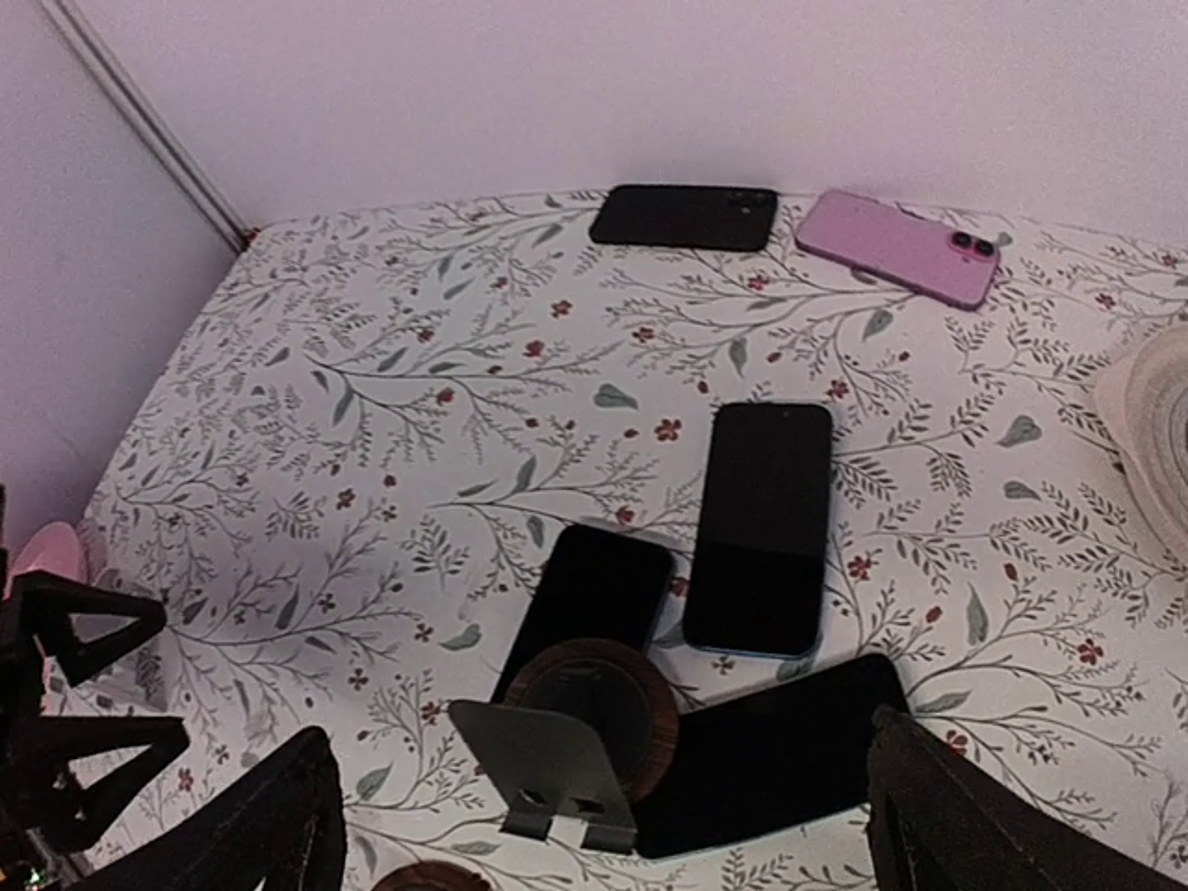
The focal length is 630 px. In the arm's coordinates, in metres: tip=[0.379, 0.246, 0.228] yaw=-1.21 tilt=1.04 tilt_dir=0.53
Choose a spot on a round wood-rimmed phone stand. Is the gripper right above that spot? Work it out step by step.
Round wood-rimmed phone stand: at (600, 682)
Where the gripper would land: (728, 785)
Offset right in the picture ≈ -0.056 m
Offset up in the picture ≈ 0.054 m
Picture right, in the arm's axes = (cos(yaw), sin(yaw)) = (cos(-1.21), sin(-1.21)) = (0.353, -0.936)
Picture up, in the arm's axes = (-sin(yaw), cos(yaw)) = (0.936, 0.353)
Move = offset right × picture right + offset up × picture up = -0.056 × (0.353, -0.936) + 0.054 × (0.936, 0.353) = (0.031, 0.071) m
Target = tip + move = (0.379, 0.246) + (0.031, 0.071) = (0.410, 0.317) m
Length of the move = √(0.031² + 0.071²) = 0.077 m
Lined up (within 0.02 m)? 0.077 ≥ 0.02, so no
